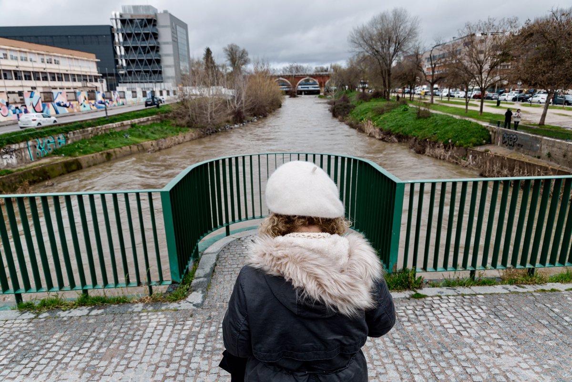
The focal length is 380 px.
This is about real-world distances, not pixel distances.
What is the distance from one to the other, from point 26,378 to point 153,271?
14.8ft

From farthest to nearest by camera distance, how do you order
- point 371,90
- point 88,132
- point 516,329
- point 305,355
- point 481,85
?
point 371,90
point 481,85
point 88,132
point 516,329
point 305,355

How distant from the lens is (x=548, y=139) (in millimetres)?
15375

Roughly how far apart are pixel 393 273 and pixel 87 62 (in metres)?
78.9

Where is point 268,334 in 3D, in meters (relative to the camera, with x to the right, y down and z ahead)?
(-0.07, 0.57, 1.52)

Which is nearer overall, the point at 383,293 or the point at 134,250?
the point at 383,293

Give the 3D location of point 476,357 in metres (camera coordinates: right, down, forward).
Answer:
(1.52, 1.33, 3.03)

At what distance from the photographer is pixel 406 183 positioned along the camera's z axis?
3891 mm

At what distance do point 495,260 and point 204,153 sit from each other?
868 inches

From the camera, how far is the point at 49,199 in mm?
15312

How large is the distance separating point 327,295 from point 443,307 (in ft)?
9.05

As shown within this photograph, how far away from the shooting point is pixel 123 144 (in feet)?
79.5

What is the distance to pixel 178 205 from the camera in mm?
3996

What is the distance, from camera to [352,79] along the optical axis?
70625mm

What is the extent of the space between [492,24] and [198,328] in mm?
33644

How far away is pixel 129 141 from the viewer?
994 inches

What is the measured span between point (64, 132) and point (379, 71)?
131ft

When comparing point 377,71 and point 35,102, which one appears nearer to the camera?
point 35,102

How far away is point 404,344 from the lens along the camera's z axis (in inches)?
126

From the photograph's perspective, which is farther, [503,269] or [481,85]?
[481,85]

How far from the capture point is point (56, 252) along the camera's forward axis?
12.6 feet

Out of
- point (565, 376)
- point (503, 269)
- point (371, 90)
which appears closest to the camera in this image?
point (565, 376)

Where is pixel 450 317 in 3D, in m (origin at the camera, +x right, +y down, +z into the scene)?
(1.54, 1.18, 3.58)
